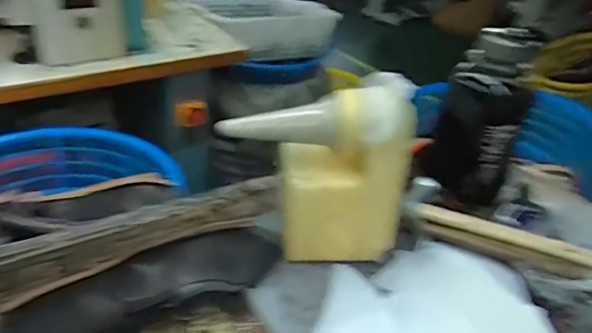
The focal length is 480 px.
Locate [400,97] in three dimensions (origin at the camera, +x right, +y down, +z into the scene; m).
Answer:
(0.103, -0.069, 0.498)

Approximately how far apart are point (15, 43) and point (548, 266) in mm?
1182

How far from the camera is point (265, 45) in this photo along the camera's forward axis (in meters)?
1.434

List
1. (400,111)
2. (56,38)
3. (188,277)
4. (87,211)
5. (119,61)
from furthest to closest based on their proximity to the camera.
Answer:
(119,61) > (56,38) > (87,211) > (188,277) > (400,111)

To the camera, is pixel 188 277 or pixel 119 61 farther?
pixel 119 61

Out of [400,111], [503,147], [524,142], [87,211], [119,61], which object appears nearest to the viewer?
[400,111]

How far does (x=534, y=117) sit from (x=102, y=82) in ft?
3.680

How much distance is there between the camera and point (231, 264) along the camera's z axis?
0.561m

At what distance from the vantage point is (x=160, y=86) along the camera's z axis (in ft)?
4.274

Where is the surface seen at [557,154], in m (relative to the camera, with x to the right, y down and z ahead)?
(0.663, -0.030, 1.299)

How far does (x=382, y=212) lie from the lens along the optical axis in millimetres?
543

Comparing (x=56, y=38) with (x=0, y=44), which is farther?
(x=0, y=44)

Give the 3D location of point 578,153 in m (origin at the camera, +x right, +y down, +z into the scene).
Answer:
(0.672, -0.030, 1.225)

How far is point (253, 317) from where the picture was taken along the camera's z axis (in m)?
0.537

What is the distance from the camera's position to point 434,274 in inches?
22.02

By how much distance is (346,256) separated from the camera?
572 mm

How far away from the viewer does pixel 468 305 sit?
52.4 centimetres

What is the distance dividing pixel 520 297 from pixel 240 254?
0.312 m

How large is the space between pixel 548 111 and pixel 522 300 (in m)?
0.842

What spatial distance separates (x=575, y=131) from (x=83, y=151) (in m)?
1.123

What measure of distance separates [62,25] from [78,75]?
12.8cm

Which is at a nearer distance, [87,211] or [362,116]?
[362,116]

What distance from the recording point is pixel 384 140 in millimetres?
502
